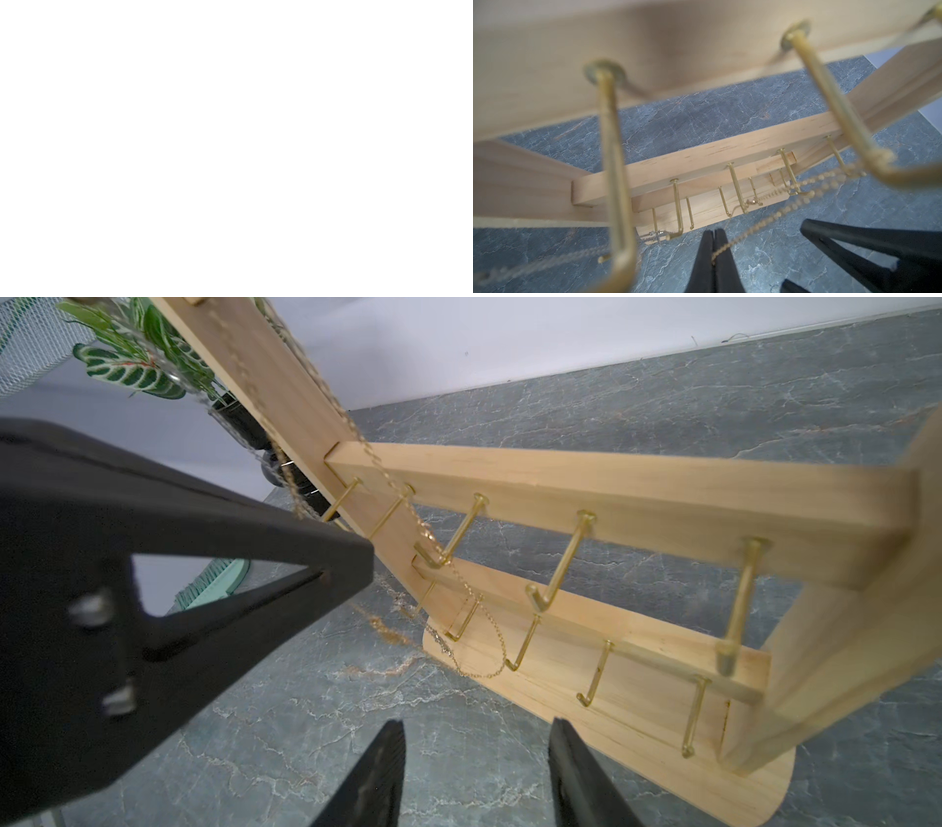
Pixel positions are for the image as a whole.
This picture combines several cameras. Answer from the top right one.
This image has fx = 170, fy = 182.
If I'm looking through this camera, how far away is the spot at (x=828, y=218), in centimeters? 27.0cm
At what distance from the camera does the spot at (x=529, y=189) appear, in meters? 0.086m
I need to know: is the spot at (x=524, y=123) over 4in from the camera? no
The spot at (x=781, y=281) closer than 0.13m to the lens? no
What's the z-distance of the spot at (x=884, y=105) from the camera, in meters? 0.106m
